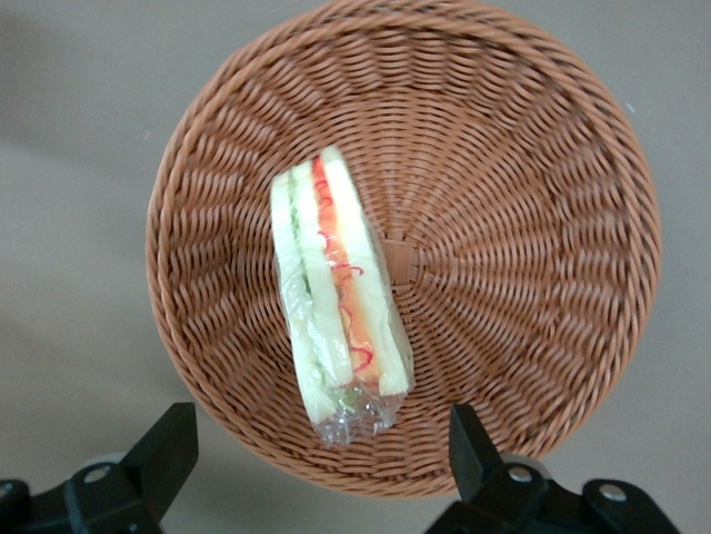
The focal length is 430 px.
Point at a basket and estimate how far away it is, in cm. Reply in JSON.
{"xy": [533, 223], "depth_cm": 27.8}
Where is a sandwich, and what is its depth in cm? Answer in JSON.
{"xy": [337, 306], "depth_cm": 20.0}
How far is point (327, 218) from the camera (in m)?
0.228
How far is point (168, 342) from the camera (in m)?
0.263
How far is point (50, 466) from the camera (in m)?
0.342
